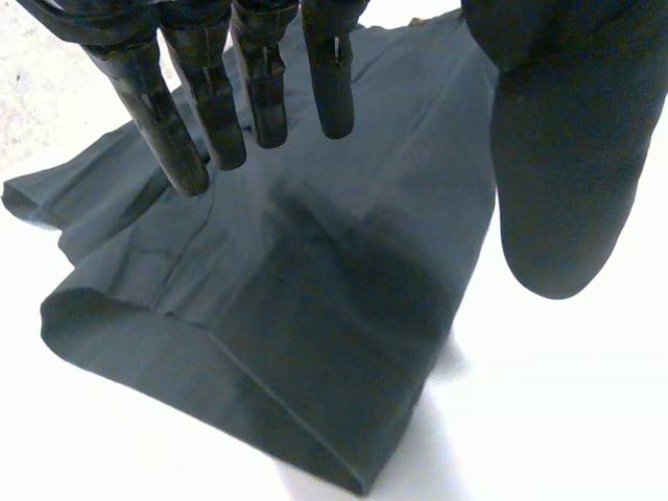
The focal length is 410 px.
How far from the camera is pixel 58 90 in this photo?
64.9 centimetres

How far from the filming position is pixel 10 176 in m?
0.619

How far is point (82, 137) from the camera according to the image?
0.652 metres

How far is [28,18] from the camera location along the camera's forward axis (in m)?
0.596

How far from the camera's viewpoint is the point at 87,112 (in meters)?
0.681

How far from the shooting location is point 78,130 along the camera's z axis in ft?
2.233

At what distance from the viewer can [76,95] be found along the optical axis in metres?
0.664

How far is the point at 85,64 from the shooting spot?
0.653m

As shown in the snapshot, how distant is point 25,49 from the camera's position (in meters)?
0.608
